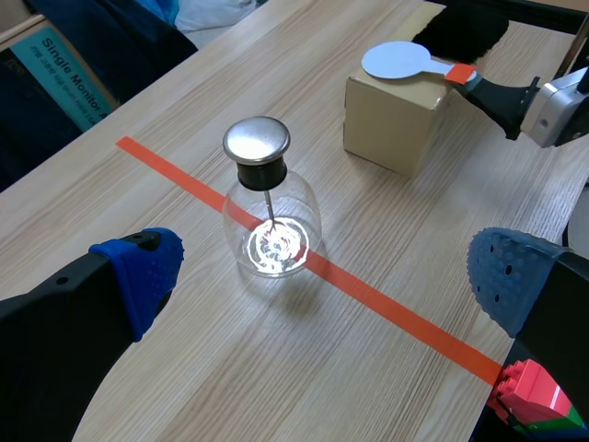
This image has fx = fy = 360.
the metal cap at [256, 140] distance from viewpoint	26 cm
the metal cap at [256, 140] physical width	5 cm
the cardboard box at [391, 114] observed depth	37 cm
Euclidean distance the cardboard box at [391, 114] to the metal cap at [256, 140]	18 cm
